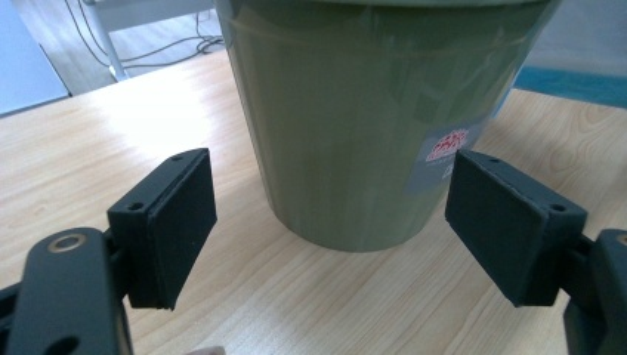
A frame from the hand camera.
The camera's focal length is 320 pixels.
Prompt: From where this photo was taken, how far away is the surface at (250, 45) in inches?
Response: In this image, the depth of the surface at (250, 45) is roughly 6.0 inches.

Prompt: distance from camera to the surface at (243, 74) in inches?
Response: The estimated depth of the surface at (243, 74) from the camera is 7.0 inches.

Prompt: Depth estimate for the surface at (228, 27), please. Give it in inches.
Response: The camera sees the surface at (228, 27) at a depth of 6.3 inches.

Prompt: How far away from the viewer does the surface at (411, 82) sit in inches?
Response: The camera sees the surface at (411, 82) at a depth of 5.5 inches.

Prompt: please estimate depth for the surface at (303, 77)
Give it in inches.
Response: From where the picture was taken, the surface at (303, 77) is about 5.9 inches away.

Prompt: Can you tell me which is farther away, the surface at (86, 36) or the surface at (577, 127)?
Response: From the camera's viewpoint, the farther of the surface at (86, 36) and the surface at (577, 127) is the surface at (86, 36).

